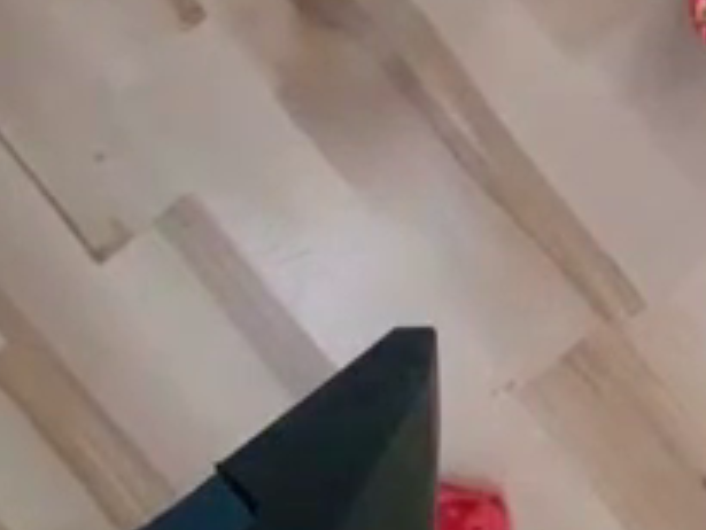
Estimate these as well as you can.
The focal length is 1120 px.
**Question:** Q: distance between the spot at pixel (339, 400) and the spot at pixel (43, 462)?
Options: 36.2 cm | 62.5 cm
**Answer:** 36.2 cm

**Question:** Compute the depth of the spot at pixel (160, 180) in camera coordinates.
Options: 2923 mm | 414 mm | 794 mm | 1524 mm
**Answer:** 414 mm

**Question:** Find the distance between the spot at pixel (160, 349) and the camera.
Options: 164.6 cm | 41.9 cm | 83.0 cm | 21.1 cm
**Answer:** 41.9 cm

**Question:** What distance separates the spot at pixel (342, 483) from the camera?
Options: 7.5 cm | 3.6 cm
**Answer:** 7.5 cm

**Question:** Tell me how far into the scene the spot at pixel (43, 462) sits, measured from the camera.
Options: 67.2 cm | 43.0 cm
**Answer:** 43.0 cm

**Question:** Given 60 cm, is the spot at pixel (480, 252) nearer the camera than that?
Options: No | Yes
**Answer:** Yes

